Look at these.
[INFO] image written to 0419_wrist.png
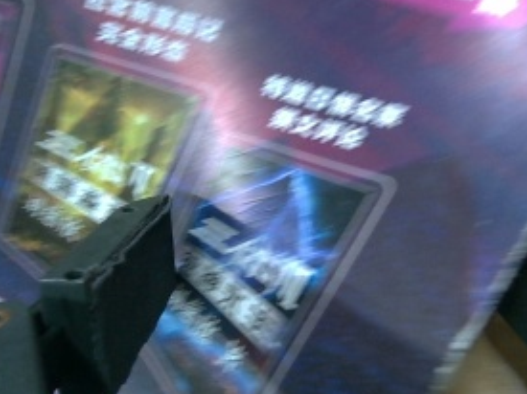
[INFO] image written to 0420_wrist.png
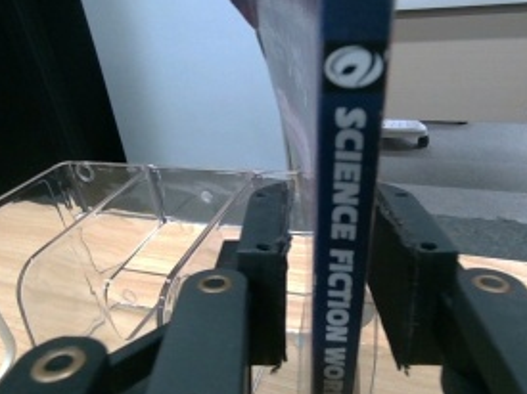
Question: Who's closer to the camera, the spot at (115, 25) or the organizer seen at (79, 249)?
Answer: organizer seen at (79, 249)

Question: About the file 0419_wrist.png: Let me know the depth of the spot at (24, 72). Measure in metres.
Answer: 0.149

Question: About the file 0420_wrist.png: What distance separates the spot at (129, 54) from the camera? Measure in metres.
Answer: 1.648

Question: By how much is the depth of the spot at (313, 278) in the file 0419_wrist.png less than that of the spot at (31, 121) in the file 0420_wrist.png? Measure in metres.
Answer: 1.465

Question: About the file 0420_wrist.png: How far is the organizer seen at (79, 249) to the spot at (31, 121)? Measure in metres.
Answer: 1.478

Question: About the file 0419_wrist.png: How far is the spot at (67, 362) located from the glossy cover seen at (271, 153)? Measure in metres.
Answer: 0.067

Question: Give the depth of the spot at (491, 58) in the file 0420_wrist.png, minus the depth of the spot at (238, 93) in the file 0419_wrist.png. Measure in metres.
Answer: 1.041

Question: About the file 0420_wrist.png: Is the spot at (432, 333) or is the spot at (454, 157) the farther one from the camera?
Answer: spot at (454, 157)

